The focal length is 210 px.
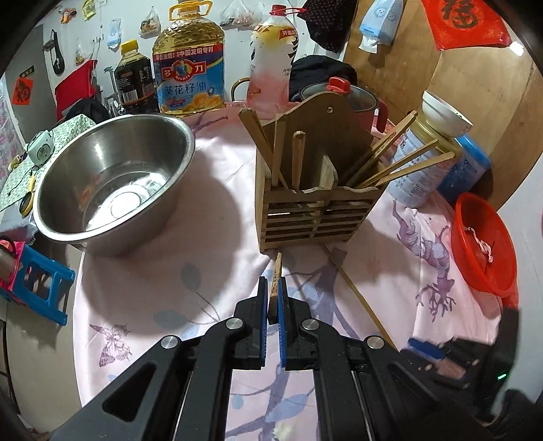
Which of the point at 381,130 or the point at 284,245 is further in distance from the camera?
the point at 381,130

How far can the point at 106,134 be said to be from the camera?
0.865 feet

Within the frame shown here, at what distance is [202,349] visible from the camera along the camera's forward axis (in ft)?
0.206

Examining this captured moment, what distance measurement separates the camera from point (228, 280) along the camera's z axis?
0.859 feet

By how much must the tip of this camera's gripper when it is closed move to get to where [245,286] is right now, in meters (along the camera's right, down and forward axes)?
(-0.034, 0.036, 0.130)

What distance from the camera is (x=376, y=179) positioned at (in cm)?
21.3

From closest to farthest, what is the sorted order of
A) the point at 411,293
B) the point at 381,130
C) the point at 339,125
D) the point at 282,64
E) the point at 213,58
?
the point at 339,125
the point at 411,293
the point at 213,58
the point at 282,64
the point at 381,130

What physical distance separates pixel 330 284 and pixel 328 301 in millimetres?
25

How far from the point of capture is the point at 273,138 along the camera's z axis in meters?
0.197

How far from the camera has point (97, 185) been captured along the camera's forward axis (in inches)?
11.12

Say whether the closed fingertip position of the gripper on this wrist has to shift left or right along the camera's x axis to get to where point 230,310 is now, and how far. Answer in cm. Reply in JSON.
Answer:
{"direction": "left", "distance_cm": 5.1}

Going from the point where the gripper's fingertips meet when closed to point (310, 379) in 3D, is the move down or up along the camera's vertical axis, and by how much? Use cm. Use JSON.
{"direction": "down", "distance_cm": 14.4}

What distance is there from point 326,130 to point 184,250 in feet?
0.784

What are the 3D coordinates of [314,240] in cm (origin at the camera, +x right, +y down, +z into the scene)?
(5.9, 1.3, 28.9)

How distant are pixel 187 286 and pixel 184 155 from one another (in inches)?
6.70

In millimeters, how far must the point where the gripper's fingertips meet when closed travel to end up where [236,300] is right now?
137

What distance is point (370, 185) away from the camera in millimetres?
223

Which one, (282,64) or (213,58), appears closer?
(213,58)

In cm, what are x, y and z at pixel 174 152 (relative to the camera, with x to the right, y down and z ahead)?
(-15.8, -12.7, 29.5)

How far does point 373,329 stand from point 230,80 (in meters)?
2.604

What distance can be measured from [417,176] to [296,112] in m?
0.296

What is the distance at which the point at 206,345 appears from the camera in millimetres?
65

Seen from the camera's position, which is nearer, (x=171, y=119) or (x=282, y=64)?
(x=171, y=119)

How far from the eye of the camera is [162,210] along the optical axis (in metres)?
0.247

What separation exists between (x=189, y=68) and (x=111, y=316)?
46.5 centimetres

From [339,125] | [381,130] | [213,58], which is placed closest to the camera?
[339,125]

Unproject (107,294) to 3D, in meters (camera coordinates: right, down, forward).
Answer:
(-0.234, 0.090, 0.216)
